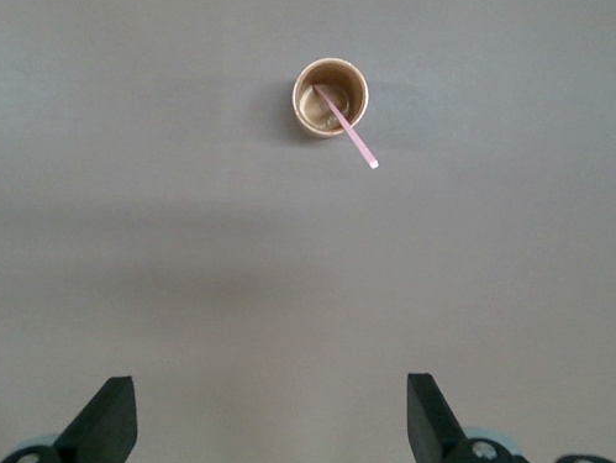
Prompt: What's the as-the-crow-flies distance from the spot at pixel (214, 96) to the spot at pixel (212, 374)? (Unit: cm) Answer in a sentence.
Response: In the real scene, the spot at pixel (214, 96) and the spot at pixel (212, 374) are separated by 39.4 centimeters, point to point.

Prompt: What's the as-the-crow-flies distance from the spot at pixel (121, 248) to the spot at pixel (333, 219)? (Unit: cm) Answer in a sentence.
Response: In the real scene, the spot at pixel (121, 248) and the spot at pixel (333, 219) are separated by 29.8 centimeters, point to point.

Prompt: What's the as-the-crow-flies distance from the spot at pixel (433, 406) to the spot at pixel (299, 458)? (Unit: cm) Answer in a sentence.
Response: In the real scene, the spot at pixel (433, 406) and the spot at pixel (299, 458) are separated by 66.8 centimeters, point to point.

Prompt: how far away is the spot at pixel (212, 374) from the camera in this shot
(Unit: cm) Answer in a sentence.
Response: The distance from the camera to the spot at pixel (212, 374) is 70.0 centimeters.

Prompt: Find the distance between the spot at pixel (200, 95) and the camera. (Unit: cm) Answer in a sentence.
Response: The z-distance from the camera to the spot at pixel (200, 95) is 62.6 centimeters.

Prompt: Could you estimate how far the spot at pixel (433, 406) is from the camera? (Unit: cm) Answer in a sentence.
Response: Measured from the camera, the spot at pixel (433, 406) is 12.8 centimeters away.

